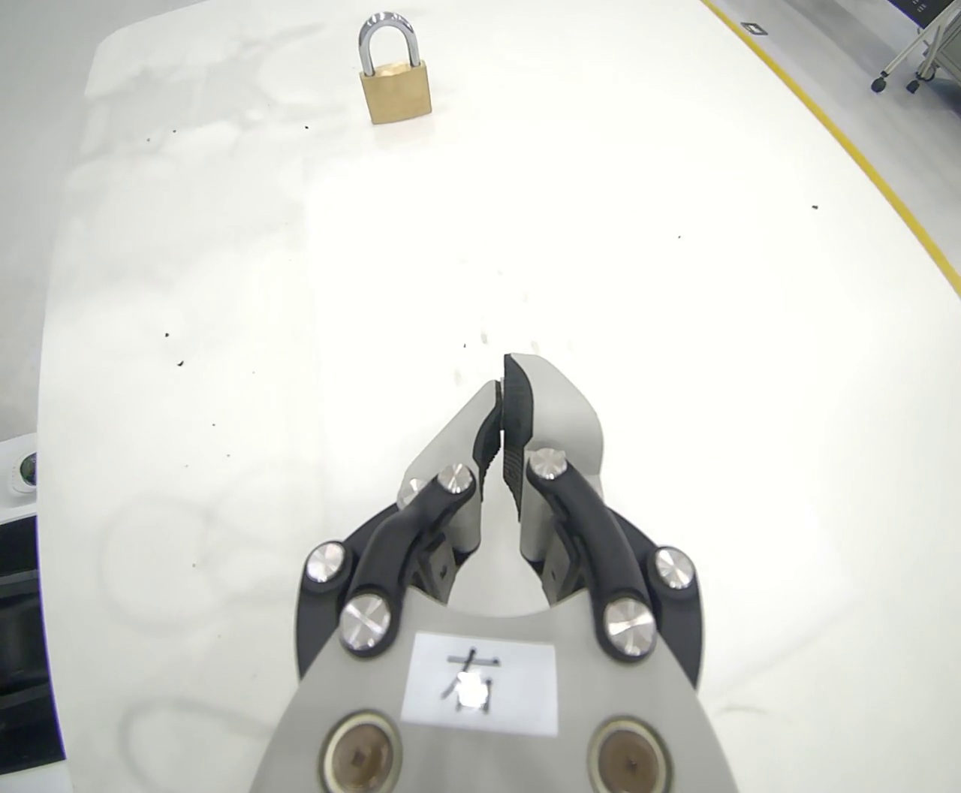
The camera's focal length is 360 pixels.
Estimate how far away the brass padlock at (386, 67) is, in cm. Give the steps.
Actual size ≈ 4.0 cm
Opposite edges: (362, 74), (420, 59)
Size in the image = √((420 − 362)² + (74 − 59)²) = 60 px
Depth = focal length × actual size / size in the image = 360 × 4.0 / 60 = 24.0 cm
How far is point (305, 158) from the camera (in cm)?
24.5
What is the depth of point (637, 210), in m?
0.233
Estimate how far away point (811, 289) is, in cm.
21.8
